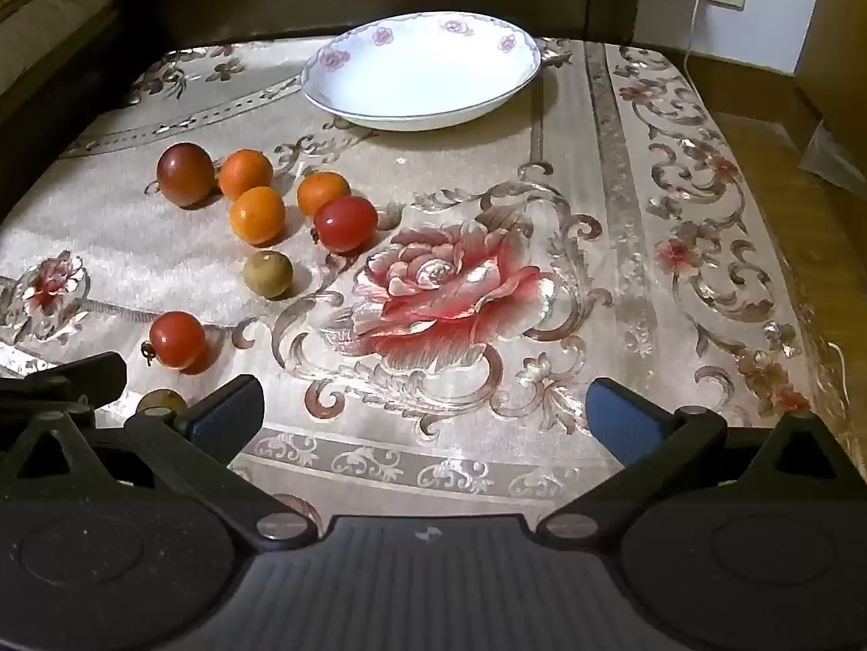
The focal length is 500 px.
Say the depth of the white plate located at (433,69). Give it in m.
0.379 m

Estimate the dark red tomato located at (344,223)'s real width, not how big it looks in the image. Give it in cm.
3.3 cm

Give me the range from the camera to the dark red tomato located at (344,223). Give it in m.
0.252 m

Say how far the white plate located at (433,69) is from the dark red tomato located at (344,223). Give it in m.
0.191 m

